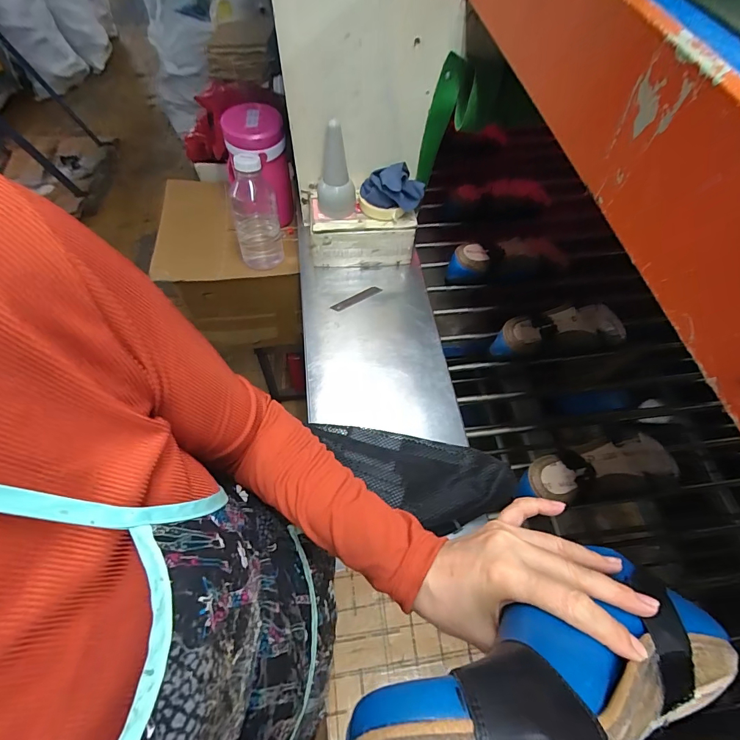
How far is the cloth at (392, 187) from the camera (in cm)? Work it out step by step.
Endpoints: (359, 189), (424, 189)
Actual span ≈ 11.2 cm
Span in the image = 424 - 359 = 65 px
Focal length ≈ 390 px
Depth = focal length × actual span / span in the image = 390 × 11.2 / 65 = 67.2 cm
